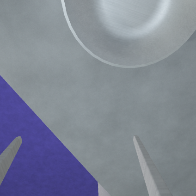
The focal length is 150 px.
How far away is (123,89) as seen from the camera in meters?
0.235

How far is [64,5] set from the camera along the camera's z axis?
14.7cm

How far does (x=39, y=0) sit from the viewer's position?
171mm

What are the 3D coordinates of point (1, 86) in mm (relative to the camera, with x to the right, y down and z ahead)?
(-727, -87, 1110)

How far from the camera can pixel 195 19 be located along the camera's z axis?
16.4 cm

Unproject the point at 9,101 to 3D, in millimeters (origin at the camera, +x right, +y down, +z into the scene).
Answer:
(-696, 25, 1173)

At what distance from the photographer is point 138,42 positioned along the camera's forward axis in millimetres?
193

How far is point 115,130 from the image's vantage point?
27.3 cm

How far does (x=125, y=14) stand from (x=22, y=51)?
0.474 ft

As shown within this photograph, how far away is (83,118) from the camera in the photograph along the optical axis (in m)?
0.258

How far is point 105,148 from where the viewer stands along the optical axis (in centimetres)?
29.3

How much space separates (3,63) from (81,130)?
16.0cm

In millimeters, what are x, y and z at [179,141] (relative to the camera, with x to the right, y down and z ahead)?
(153, 82, 295)

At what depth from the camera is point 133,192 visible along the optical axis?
36.3cm
